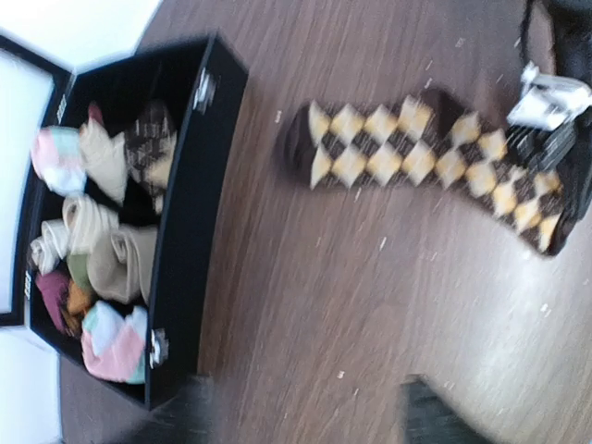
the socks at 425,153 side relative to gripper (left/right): Right.
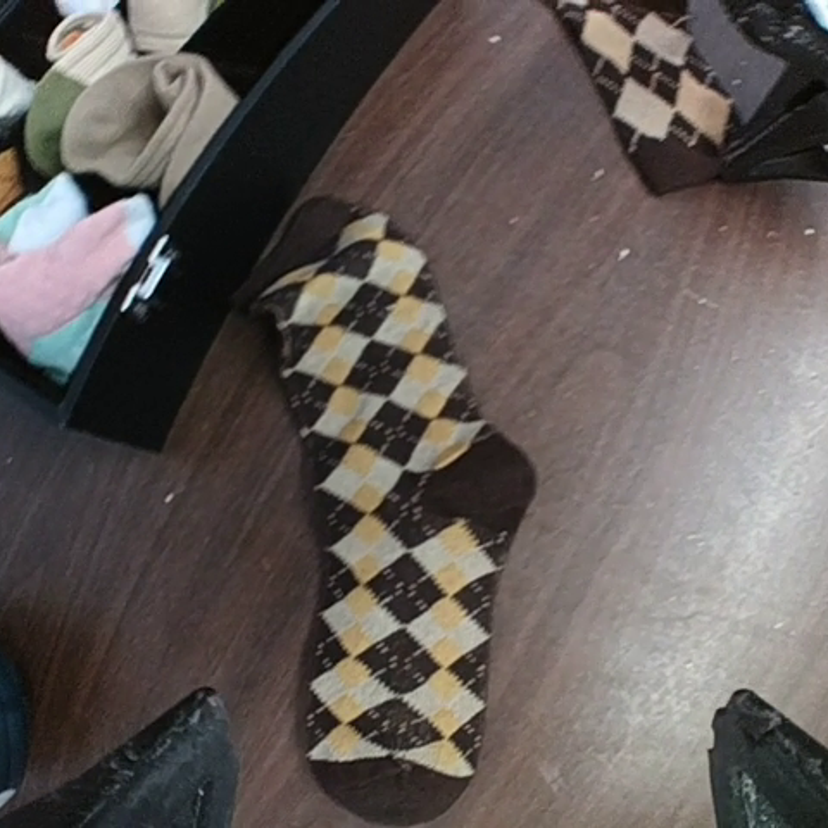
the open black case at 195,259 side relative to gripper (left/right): Left.
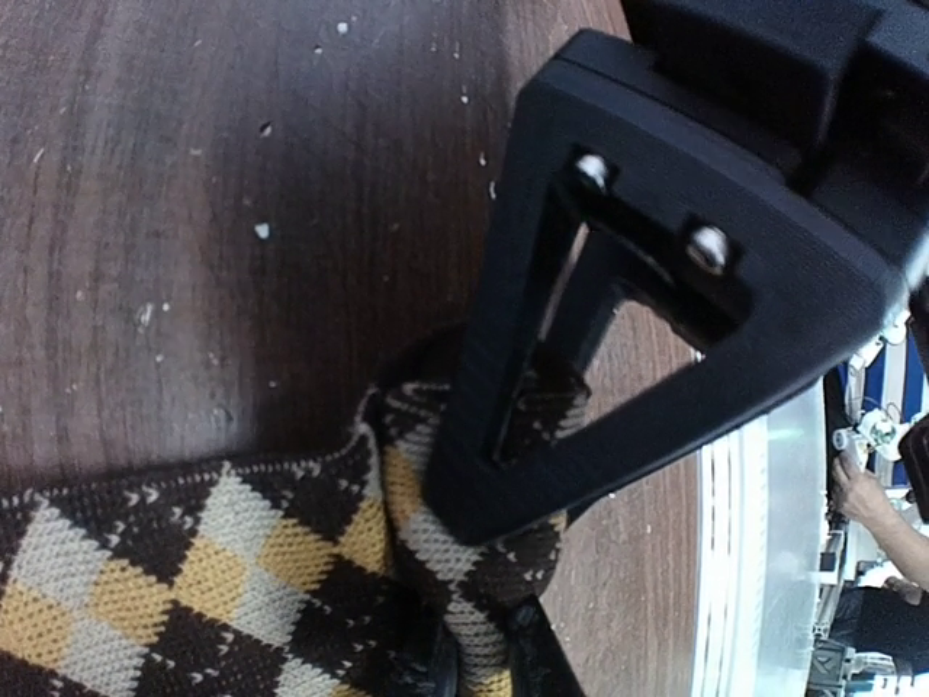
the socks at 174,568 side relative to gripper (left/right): Left.
